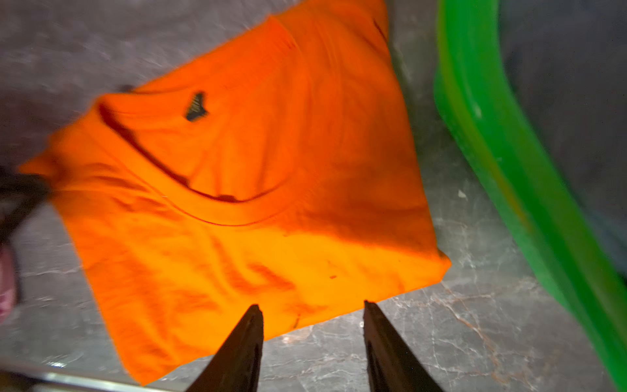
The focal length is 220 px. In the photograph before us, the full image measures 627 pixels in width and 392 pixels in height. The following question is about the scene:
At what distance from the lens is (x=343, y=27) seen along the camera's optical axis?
0.466ft

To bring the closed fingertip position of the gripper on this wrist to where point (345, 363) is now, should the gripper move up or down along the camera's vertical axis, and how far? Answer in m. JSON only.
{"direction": "down", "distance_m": 0.089}

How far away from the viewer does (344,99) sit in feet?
0.497

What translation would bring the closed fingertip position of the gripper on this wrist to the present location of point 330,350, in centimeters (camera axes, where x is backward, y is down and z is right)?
(-9.6, 7.7, 1.8)

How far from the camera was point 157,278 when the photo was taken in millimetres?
177

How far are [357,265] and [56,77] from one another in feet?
0.905

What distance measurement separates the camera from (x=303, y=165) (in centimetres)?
15.8

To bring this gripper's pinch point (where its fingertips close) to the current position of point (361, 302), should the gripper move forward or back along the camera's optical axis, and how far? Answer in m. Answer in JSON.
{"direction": "forward", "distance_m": 0.072}

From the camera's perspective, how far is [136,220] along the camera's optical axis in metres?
0.171

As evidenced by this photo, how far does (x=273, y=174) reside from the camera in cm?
16.0

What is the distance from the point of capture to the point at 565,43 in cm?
14.7

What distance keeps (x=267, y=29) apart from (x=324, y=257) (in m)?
0.148

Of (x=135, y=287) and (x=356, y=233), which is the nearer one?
(x=356, y=233)

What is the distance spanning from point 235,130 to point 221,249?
0.272 feet

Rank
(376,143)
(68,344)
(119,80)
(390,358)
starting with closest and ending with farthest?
(390,358) < (376,143) < (119,80) < (68,344)

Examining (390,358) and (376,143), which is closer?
(390,358)

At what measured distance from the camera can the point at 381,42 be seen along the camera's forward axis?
14.4cm

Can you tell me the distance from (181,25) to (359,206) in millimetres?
182

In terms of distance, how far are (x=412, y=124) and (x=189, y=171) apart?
16.9 centimetres

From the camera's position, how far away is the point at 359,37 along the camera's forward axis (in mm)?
143

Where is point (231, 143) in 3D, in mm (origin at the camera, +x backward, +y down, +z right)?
(-160, -33, -56)

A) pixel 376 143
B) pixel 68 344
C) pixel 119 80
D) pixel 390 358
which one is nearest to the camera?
pixel 390 358

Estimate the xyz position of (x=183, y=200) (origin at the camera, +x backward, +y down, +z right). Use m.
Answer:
(-0.166, 0.005, -0.096)

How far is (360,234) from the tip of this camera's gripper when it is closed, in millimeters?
75

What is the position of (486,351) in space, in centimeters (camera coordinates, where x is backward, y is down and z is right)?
(-18.1, 12.2, 14.6)

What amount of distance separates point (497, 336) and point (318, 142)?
0.206m
